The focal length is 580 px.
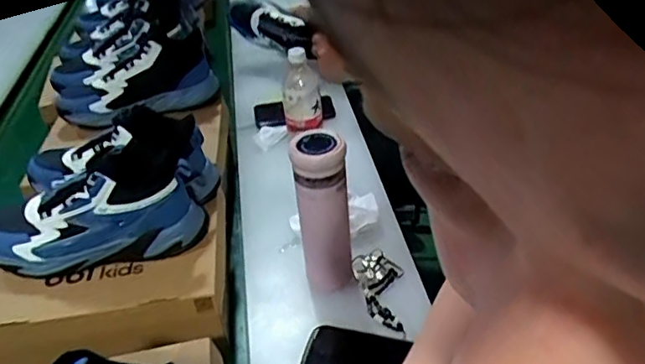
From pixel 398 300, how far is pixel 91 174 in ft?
1.369

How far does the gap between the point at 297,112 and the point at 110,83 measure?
0.349 meters

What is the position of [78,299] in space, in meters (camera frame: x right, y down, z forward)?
(-0.299, 0.143, 0.709)

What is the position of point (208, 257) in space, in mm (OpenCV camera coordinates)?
(-150, 100, 761)

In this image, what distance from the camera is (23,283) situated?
73.3cm

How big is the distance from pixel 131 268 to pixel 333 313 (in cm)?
26.8

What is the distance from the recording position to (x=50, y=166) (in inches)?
33.47

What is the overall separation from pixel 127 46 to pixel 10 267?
51.7 cm

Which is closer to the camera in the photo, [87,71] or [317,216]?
[317,216]

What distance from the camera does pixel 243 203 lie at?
1.035 m

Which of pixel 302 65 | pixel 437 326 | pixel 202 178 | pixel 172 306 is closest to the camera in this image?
pixel 437 326

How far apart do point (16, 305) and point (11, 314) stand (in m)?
0.015

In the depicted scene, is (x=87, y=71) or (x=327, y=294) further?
(x=87, y=71)

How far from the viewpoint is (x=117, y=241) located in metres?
0.729

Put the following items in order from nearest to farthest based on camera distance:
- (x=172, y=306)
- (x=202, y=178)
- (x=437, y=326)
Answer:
(x=437, y=326) → (x=172, y=306) → (x=202, y=178)

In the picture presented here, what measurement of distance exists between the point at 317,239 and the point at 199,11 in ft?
3.218

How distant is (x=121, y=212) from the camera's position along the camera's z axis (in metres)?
0.715

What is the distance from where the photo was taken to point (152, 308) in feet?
2.285

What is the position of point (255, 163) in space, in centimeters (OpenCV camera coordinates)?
(-12.6, -3.4, 110.0)

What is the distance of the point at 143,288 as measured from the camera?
2.323ft

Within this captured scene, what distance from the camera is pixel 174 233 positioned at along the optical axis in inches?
29.60

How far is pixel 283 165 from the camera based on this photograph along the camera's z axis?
1155 mm

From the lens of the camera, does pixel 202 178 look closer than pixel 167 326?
No
